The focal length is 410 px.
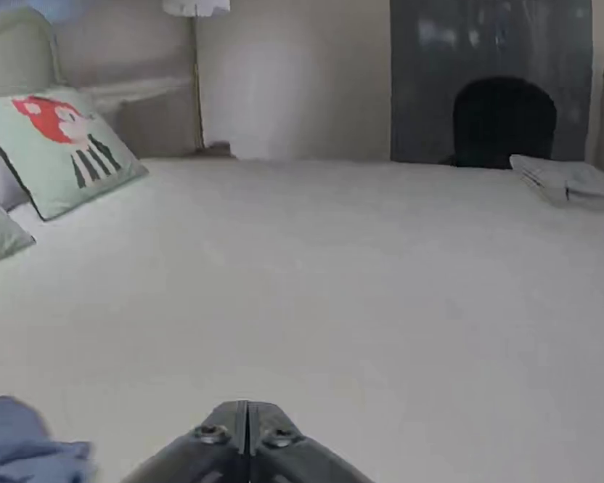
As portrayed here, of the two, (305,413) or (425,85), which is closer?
(305,413)

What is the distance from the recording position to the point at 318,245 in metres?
0.713

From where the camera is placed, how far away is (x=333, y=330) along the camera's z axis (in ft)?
1.603

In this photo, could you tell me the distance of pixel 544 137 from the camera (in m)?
1.630

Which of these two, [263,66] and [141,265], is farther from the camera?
[263,66]

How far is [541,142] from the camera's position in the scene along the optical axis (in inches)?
64.27

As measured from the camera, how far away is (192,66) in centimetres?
264.3

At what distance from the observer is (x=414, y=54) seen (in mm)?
2497

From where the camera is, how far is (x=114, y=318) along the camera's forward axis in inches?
19.98

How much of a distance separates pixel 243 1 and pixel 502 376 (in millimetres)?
2838

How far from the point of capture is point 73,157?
0.952m

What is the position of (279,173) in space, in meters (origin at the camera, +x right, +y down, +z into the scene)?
(-0.064, -0.192, 1.161)

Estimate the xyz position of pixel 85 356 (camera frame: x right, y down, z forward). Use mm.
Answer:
(-253, 139, 431)

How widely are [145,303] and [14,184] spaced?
2.395ft

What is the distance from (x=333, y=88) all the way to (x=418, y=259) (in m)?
2.274

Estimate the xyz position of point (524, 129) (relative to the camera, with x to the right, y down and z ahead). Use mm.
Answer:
(1020, -494, 1673)

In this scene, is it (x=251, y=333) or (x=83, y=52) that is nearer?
(x=251, y=333)

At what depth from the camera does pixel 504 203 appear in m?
0.910

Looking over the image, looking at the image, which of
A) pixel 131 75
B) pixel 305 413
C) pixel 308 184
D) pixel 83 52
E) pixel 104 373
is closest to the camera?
pixel 305 413

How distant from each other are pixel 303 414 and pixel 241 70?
2.742m

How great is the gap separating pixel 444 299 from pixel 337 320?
156 millimetres

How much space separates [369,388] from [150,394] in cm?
22.1

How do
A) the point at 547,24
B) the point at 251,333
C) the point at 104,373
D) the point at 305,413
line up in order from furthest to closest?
the point at 547,24
the point at 251,333
the point at 104,373
the point at 305,413
